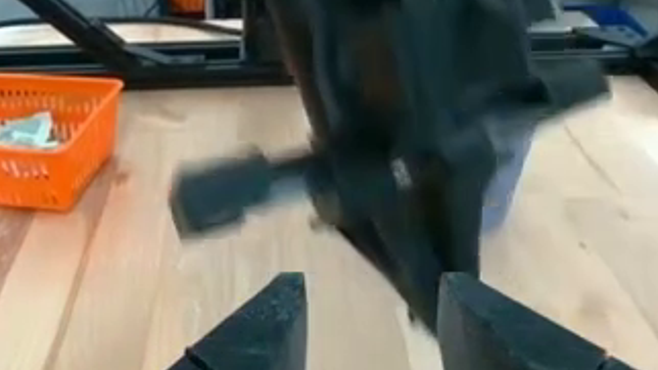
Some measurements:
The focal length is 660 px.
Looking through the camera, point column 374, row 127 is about 23.4 centimeters away.
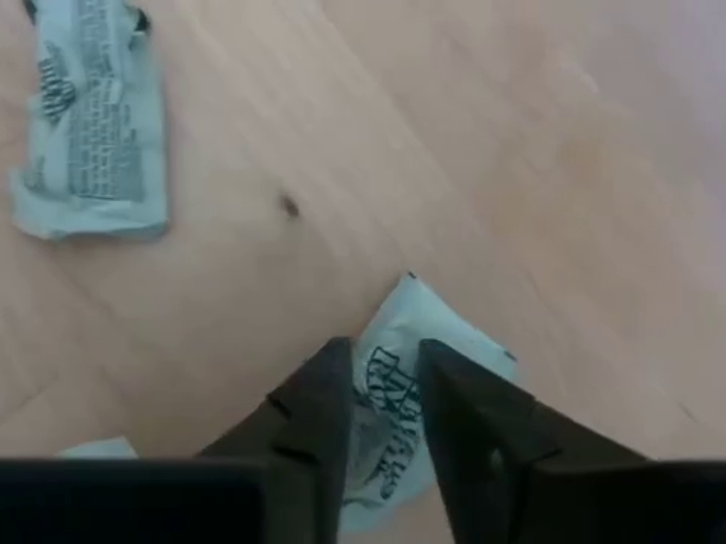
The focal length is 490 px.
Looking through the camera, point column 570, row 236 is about 12.3 centimeters away.
